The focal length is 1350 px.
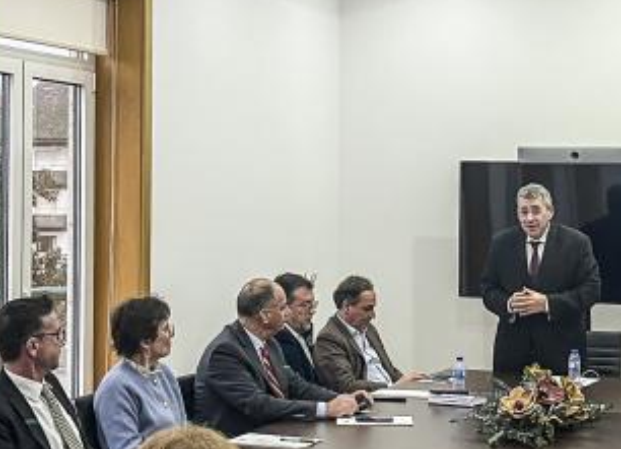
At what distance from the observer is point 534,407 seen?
4.82 m

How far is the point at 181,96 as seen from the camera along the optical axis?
285 inches

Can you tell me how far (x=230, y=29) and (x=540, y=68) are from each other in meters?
2.15

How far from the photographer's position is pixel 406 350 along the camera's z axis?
354 inches

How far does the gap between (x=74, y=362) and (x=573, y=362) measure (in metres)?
2.54

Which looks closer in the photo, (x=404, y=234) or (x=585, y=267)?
(x=585, y=267)

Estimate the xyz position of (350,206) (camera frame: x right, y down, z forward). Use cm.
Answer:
(27, -12, 917)

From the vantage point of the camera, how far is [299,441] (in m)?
4.91

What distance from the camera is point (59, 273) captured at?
679 cm

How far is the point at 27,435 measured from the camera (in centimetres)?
427

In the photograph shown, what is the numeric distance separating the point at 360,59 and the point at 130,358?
14.9 ft

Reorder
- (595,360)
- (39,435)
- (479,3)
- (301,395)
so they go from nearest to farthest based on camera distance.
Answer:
1. (39,435)
2. (301,395)
3. (595,360)
4. (479,3)

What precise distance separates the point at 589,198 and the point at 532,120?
0.71m

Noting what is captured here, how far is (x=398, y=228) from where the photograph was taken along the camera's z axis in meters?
9.02

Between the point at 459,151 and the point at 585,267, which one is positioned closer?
the point at 585,267

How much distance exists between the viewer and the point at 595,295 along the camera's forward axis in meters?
6.48

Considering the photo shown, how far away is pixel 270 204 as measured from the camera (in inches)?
324

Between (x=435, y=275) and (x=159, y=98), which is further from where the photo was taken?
(x=435, y=275)

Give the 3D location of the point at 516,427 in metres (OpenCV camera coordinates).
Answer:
(0.74, 0.73, 4.82)

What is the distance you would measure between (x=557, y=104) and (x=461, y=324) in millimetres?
1565

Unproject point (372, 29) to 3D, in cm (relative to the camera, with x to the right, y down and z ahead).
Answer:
(42, -131, 908)

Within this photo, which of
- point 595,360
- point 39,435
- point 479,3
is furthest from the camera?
point 479,3

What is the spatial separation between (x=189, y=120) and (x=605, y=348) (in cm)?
262
